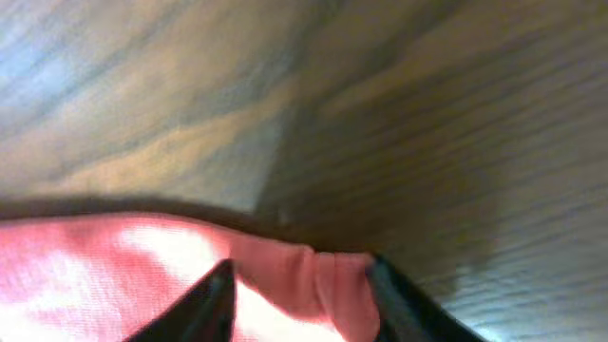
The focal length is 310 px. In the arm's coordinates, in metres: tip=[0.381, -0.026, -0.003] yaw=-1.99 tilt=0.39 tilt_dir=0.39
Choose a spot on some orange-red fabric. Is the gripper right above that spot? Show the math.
Orange-red fabric: at (98, 271)
Going straight down, the gripper lands at: (302, 279)
Error right in the image ≈ -0.084 m
Error up in the image ≈ -0.011 m (as if seen from straight overhead; perspective puts the point's pixel above the landing spot)
Image right, in the arm's axes = (cos(yaw), sin(yaw)) = (cos(-1.99), sin(-1.99)) = (-0.407, -0.913)
Image up, in the arm's axes = (-sin(yaw), cos(yaw)) = (0.913, -0.407)
Move = error right × image right + error up × image up = -0.084 × (-0.407, -0.913) + (-0.011) × (0.913, -0.407) = (0.024, 0.081) m
Target = tip + move = (0.381, -0.026) + (0.024, 0.081) = (0.405, 0.055) m
Distance to move = √(0.024² + 0.081²) = 0.084 m
Lined up (within 0.02 m)? 0.084 ≥ 0.02, so no
